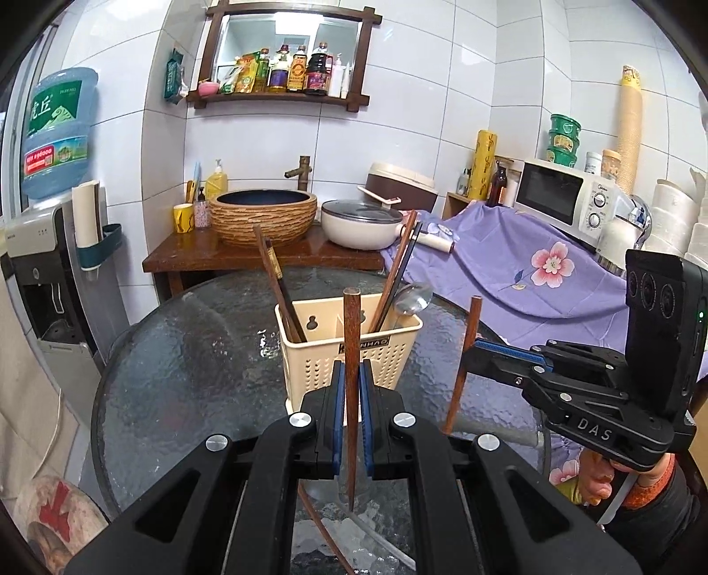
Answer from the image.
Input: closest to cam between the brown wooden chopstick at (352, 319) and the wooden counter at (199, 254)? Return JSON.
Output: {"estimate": "brown wooden chopstick"}
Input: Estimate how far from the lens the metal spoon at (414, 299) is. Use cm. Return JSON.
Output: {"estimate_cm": 30}
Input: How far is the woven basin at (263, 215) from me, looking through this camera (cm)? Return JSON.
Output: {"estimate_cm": 73}
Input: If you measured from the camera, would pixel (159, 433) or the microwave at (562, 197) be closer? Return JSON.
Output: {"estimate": "pixel (159, 433)"}
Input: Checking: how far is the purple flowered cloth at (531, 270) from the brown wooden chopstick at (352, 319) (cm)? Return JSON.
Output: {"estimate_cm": 89}
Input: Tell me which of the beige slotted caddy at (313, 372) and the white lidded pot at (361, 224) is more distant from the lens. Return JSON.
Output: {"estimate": "white lidded pot"}
